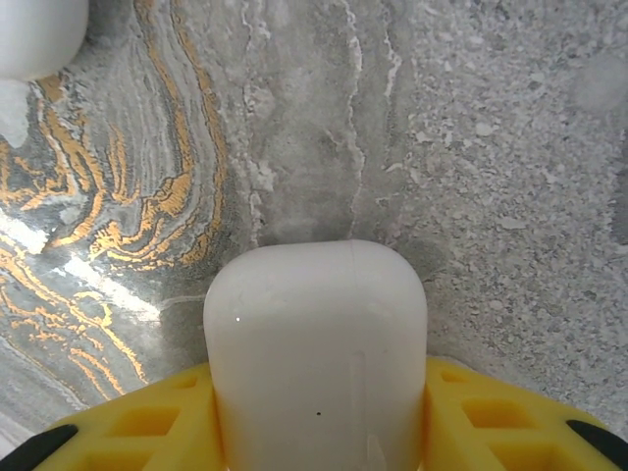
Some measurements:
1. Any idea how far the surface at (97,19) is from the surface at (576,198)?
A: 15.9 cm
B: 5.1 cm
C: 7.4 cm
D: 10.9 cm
D
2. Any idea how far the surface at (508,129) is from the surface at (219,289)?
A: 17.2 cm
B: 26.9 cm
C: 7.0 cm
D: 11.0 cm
C
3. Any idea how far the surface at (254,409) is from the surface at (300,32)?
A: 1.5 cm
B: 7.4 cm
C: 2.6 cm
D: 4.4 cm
B
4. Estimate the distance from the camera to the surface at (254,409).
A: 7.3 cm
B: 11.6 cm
A
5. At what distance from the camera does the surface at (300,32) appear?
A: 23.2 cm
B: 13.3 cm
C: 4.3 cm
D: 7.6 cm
D
